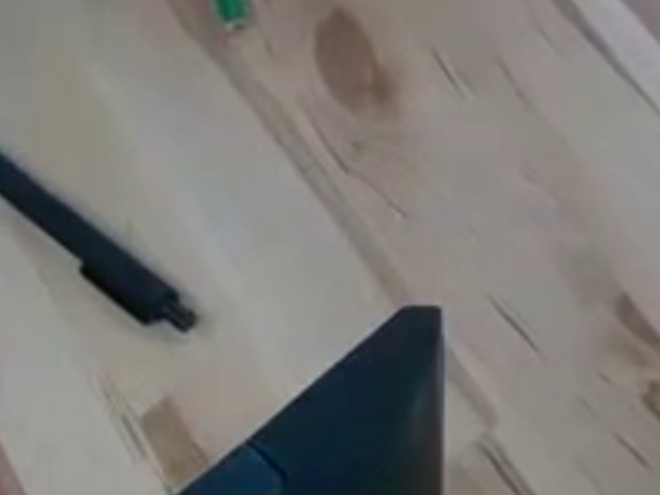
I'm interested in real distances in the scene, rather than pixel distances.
Query: Let me check the distance from point 648,124 to point 442,277.
Result: About 64mm
Query: Please report the distance between the lens and point 442,277.
Result: About 274mm
Query: If you stretched a string from point 160,151 straight to point 545,11, how long would it be?
Result: About 119mm
Query: Find the depth of point 160,151.
Result: About 318mm
Query: How distant is point 605,433 from point 456,254?
Result: About 57mm
Query: Camera-to-point 605,433 range?
Result: About 251mm
